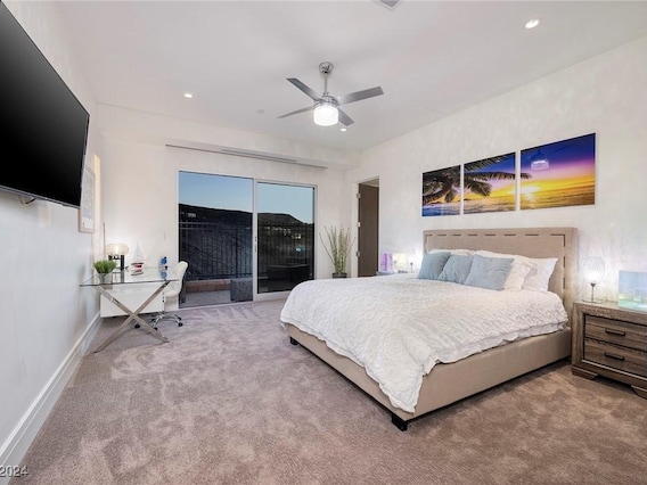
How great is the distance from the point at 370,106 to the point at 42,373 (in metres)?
4.22

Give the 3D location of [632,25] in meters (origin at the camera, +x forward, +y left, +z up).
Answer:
(2.47, -2.57, 1.80)

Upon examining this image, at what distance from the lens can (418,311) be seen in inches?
83.6

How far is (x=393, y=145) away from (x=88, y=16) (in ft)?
14.1

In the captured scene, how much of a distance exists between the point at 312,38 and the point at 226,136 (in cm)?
271

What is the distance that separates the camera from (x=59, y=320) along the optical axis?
8.27 ft

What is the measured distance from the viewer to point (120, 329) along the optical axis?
11.2 feet

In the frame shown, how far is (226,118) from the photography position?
4588 mm

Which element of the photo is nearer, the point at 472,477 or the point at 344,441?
the point at 472,477

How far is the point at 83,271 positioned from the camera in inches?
136

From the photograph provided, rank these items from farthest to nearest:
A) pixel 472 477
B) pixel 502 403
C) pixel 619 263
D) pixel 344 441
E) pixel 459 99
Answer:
pixel 459 99, pixel 619 263, pixel 502 403, pixel 344 441, pixel 472 477

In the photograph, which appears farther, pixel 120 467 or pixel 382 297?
pixel 382 297

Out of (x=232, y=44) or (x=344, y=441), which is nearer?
(x=344, y=441)

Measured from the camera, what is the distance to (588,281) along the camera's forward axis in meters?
2.92

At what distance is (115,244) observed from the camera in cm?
448

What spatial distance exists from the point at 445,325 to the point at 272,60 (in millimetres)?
2925

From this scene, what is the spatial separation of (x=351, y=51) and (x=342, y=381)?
9.88ft

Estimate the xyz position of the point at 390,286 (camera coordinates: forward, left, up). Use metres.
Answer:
(3.05, -0.68, -0.45)

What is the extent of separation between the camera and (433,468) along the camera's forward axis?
1596 millimetres

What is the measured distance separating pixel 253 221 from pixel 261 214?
0.24 metres

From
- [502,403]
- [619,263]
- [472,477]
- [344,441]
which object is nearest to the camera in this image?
[472,477]

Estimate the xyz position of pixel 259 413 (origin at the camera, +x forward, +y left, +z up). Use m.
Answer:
(2.10, 0.44, -1.19)

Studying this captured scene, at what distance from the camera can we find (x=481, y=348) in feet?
7.38
